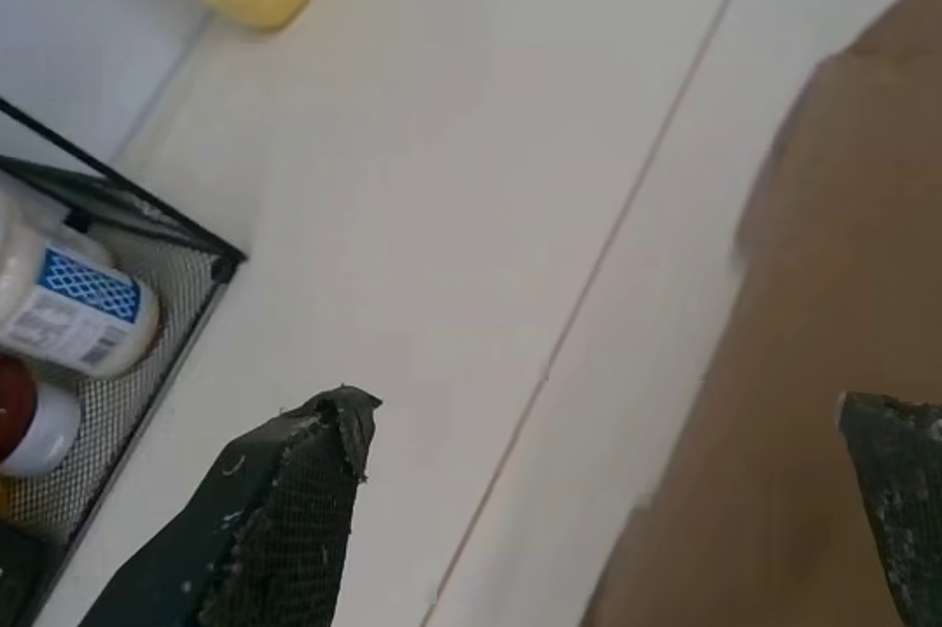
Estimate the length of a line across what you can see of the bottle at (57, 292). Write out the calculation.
Physical size ≈ 5.6 cm
Opposite edges: (22, 352), (80, 255)
Size in the image = √((80 - 22)² + (352 - 255)²) = 113 px
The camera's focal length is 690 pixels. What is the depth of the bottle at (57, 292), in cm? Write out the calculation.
Depth = focal length × physical size / size in the image = 690 × 5.6 / 113 = 34.2 cm
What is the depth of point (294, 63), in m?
0.438
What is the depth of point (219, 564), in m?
0.061
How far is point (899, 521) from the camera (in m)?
0.085
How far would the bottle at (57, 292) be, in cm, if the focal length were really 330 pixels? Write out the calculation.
Depth = focal length × physical size / size in the image = 330 × 5.6 / 113 = 16.4 cm
